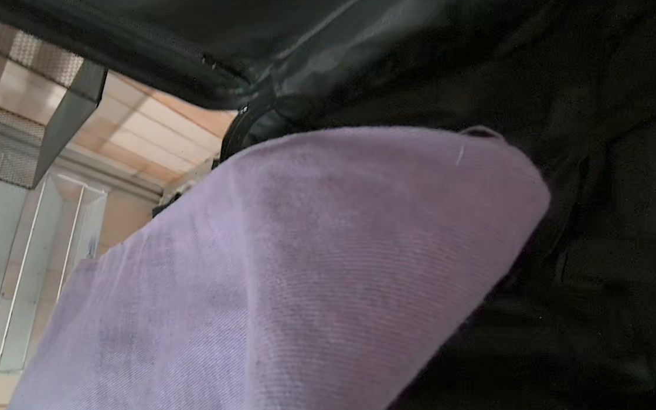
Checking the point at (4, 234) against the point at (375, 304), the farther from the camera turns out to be the point at (4, 234).
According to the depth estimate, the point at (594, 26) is 300 millimetres from the camera.
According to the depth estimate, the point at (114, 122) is 669 millimetres from the camera.
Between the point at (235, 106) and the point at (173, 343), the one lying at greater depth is the point at (235, 106).
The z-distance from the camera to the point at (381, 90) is 389 millimetres.
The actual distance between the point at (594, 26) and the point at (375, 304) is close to 279 millimetres.
